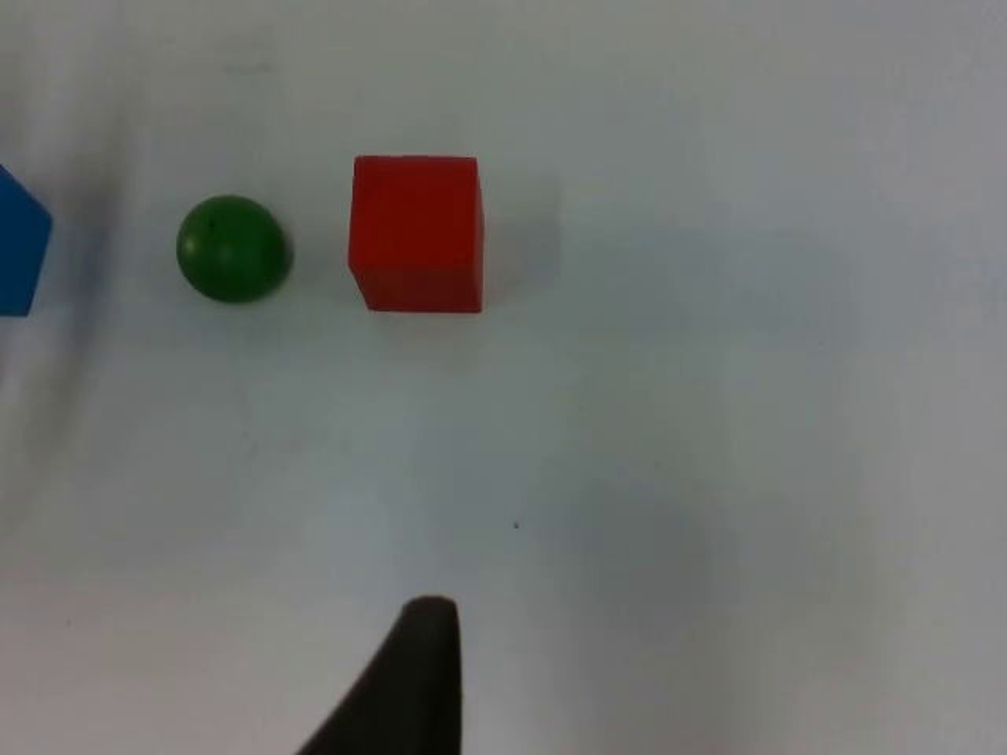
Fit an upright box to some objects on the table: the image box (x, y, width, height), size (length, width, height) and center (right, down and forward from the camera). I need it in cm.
1. red cube: [349, 156, 134, 157]; [4.9, 4.6, 5.6]; [-3.2, -5.4, 38.9] cm
2. green ball: [176, 195, 115, 107]; [4.1, 3.8, 3.9]; [-10.8, -4.8, 39.9] cm

